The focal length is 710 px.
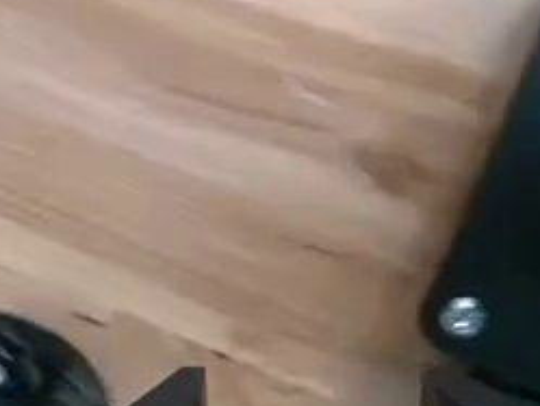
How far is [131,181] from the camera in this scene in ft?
0.652

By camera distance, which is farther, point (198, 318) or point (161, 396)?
point (198, 318)

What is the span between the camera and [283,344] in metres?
0.194

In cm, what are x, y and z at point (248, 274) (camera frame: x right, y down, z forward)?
(-0.6, 2.0, 19.5)

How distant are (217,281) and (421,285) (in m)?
0.056

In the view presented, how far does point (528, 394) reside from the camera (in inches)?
6.71

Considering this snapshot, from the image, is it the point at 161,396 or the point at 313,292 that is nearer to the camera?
the point at 161,396

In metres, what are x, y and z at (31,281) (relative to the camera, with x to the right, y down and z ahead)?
(-0.069, 0.023, 0.200)

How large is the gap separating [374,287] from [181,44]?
0.085m

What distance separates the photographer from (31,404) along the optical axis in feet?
0.619

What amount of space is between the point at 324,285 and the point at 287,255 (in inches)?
0.52

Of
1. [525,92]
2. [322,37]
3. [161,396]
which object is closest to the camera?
[161,396]

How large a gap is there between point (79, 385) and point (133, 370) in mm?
16

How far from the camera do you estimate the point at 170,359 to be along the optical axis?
19.6 cm

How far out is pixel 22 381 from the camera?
189 mm

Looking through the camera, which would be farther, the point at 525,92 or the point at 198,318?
the point at 198,318

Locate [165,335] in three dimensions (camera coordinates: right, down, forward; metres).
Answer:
(-0.029, 0.038, 0.196)

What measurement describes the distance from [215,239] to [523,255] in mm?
81

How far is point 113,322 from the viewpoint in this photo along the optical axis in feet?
0.648

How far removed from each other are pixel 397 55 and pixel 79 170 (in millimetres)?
93

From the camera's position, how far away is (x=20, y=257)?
200mm

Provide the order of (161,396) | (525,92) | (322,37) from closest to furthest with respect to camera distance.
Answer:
(161,396) → (525,92) → (322,37)

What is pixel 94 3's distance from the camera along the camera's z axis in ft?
0.660
